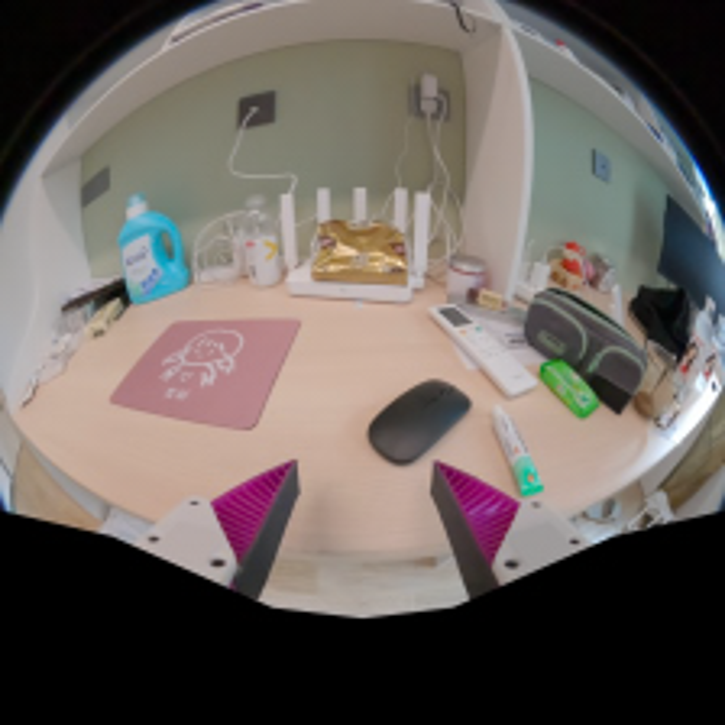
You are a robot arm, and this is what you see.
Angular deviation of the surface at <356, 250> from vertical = 32°
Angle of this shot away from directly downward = 51°
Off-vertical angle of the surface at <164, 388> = 90°
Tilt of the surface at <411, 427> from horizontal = 11°
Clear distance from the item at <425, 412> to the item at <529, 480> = 2.6 cm
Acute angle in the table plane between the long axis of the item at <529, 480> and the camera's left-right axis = 80°
